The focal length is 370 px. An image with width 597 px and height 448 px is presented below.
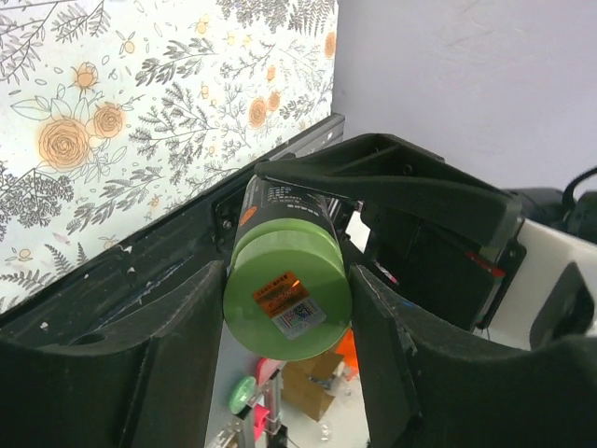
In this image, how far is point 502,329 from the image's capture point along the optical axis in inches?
6.90

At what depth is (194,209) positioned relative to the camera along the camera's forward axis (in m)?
0.444

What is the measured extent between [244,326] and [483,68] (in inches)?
23.67

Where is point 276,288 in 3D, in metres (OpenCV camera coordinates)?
(-0.005, 0.022, 0.133)

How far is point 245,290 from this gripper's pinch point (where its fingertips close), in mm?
23

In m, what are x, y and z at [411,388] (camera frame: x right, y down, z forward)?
(0.024, 0.032, 0.072)

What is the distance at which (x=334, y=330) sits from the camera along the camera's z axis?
0.141 metres

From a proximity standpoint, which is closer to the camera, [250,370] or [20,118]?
[20,118]

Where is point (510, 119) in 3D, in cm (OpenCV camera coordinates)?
(35.1, -17.2, 57.9)

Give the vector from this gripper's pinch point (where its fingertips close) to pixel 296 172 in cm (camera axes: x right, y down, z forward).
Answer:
(0.4, -4.6, 3.6)

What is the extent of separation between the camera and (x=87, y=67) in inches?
11.01

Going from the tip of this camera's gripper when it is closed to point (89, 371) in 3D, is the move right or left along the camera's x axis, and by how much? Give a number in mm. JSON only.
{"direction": "left", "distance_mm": 26}

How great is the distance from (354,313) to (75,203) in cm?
27.3

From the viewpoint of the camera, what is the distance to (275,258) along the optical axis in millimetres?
129

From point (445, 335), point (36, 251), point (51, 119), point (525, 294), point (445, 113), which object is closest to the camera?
point (445, 335)

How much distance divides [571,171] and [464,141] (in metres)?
0.166

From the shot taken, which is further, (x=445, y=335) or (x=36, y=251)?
(x=36, y=251)

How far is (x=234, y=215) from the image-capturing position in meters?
0.504

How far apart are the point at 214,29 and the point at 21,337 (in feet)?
1.118

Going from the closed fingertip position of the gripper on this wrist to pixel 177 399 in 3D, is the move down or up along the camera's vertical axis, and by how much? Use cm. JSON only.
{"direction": "down", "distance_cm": 2.3}

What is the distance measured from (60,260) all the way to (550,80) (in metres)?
0.663

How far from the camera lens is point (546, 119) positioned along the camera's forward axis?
0.553 m

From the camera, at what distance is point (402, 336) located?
0.079 meters

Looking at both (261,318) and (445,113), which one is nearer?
(261,318)

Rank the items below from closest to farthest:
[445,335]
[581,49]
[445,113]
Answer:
[445,335], [581,49], [445,113]

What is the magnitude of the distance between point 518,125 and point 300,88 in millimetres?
351

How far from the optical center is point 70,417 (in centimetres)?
5.0
